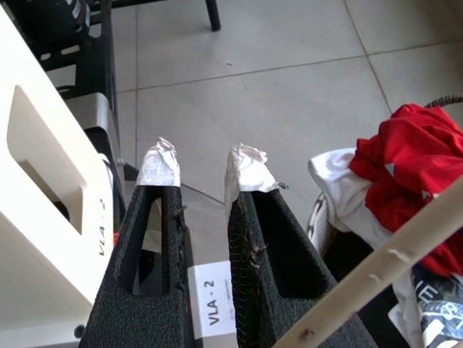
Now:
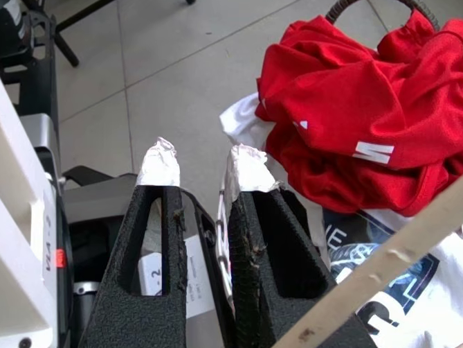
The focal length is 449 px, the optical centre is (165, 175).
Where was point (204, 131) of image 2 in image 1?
[217, 153]
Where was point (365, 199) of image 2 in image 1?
out of view
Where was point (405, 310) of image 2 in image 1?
out of view
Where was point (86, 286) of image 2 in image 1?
hidden
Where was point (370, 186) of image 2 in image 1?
out of view
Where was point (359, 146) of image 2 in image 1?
out of view
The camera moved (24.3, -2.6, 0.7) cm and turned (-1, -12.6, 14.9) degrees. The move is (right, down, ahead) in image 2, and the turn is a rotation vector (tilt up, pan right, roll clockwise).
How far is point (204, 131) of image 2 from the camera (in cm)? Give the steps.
In image 1: (217, 153)
Lens distortion: small
Without the rotation = (217, 153) rotated by (1, 12.6, -14.9) degrees = (311, 117)
Disparity in x = 311 - 204 = 107 px
Pixels from centre = 311 - 165 = 146 px
Depth = (focal length · move right - pixels from centre · move ahead) / disparity = (449 · 24.3 - 146 · 0.7) / 107 = (10910.7 - 102.2) / 107 = 10808.5 / 107 = 101.0 cm
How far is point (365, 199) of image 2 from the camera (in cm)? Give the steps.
In image 1: out of view, so can't triangulate
Estimated depth ≈ 36.6 cm
